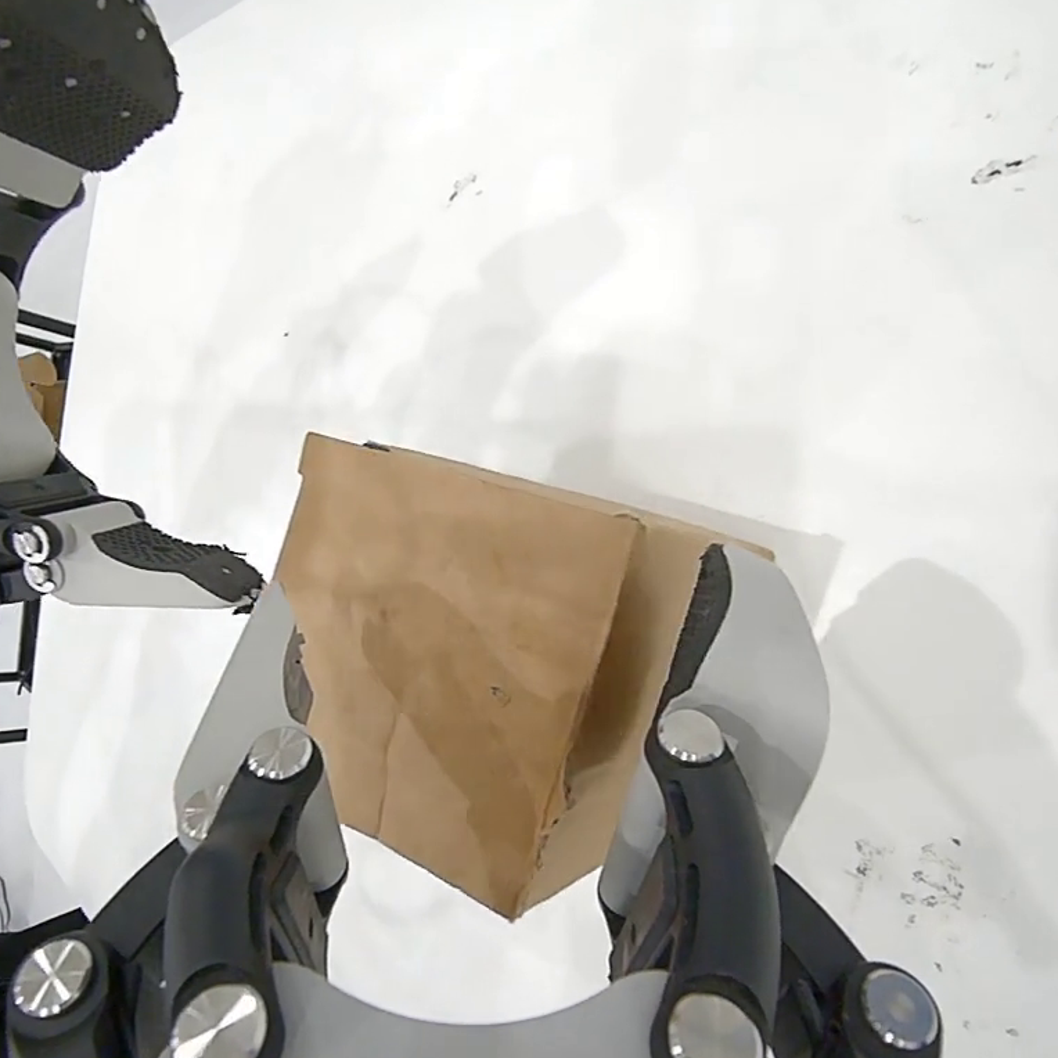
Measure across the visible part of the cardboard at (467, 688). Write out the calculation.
Actual size ≈ 8.1 cm
Opposite edges: (417, 861), (527, 481)
Size in the image = √((527 - 417)² + (861 - 481)²) = 396 px
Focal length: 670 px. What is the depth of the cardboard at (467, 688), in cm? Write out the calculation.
Distance = focal length · actual size / size in the image = 670 · 8.1 / 396 = 13.7 cm
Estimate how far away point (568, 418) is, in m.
0.22
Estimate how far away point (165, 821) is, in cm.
38.3
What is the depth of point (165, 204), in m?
0.41
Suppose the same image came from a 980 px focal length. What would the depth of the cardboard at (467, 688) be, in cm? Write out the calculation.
Distance = focal length · actual size / size in the image = 980 · 8.1 / 396 = 20.0 cm
